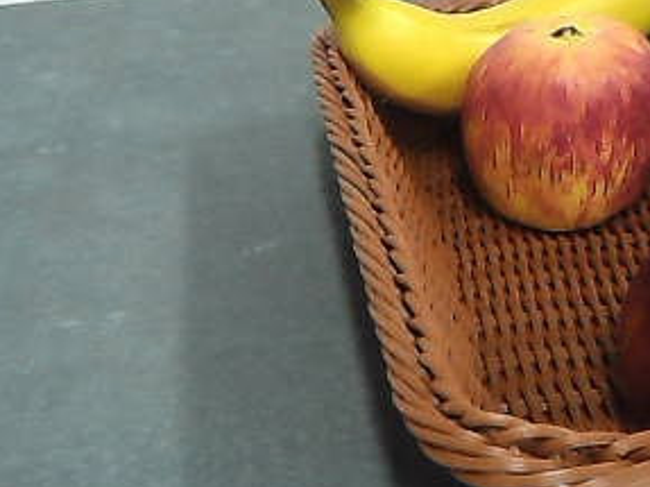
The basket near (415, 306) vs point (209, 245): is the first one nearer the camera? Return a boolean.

True

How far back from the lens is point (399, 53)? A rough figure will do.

393mm.

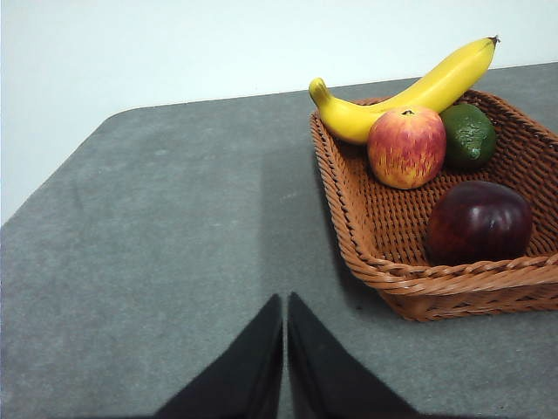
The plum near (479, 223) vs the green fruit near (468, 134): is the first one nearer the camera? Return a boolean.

True

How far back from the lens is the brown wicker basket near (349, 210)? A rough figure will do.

260mm.

